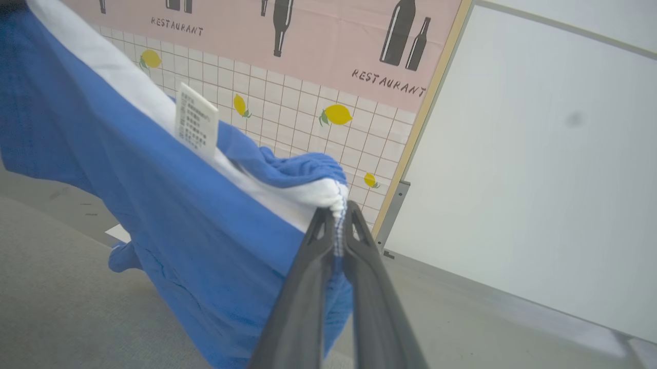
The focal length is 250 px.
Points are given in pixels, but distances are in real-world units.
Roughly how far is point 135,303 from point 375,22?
0.652 meters

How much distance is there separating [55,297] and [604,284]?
132.6 cm

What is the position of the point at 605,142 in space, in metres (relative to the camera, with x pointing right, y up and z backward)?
(0.713, 0.107, -0.618)

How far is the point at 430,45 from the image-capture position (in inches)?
20.89

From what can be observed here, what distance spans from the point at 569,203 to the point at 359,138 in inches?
25.20

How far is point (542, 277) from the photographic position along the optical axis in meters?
0.820

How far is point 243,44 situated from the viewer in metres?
0.638

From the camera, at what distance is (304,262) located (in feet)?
0.238

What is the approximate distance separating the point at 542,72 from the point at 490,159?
24.3cm

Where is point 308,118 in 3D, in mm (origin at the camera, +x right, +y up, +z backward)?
(-53, 174, -670)

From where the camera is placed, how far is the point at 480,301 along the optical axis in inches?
36.77

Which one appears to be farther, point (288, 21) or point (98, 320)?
point (288, 21)

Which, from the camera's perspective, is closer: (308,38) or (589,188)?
(308,38)

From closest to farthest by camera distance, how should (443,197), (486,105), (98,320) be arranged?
(98,320), (486,105), (443,197)

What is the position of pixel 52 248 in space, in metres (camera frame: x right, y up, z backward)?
(-0.407, -0.096, -0.353)

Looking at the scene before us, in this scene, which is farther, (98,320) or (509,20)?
(509,20)

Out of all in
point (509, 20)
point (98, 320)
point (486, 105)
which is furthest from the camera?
point (486, 105)

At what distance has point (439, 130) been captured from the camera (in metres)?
0.725

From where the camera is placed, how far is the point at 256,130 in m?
0.728

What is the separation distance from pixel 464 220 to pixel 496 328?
439 millimetres

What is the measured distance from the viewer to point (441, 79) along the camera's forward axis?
0.552 metres

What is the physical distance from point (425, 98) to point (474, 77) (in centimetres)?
19.0

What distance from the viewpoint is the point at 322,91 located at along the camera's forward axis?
632 millimetres
